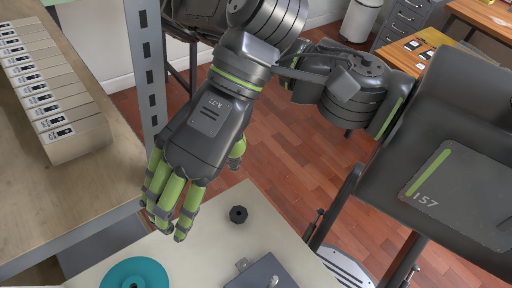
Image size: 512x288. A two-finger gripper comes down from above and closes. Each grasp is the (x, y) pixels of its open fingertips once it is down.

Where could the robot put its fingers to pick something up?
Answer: [[223, 214], [251, 220]]

